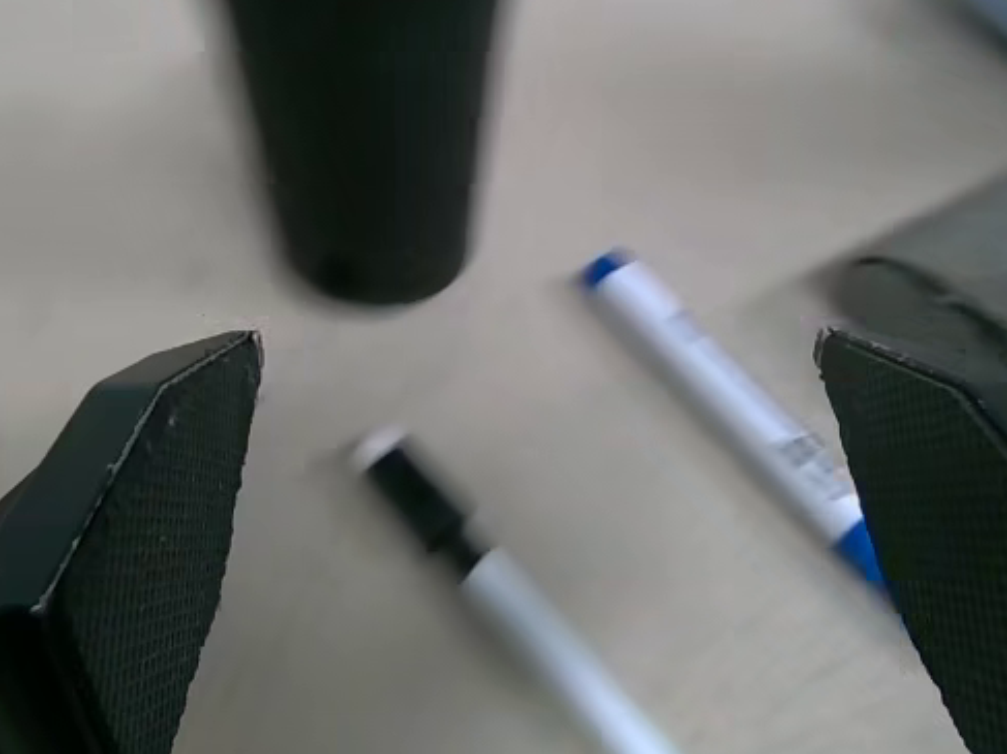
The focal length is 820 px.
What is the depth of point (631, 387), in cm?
20.5
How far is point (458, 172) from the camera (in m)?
0.194
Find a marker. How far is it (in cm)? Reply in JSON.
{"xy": [499, 591], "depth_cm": 16.1}
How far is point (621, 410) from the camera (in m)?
0.200
